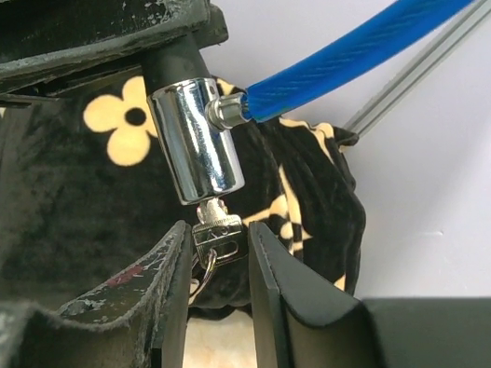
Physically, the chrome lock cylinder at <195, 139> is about 3.9 centimetres in length.
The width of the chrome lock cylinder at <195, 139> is 2.3 centimetres.
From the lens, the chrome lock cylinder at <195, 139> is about 13.1 centimetres away.
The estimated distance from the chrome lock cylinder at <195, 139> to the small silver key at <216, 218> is 2.8 centimetres.
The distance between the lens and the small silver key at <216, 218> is 13.7 centimetres.
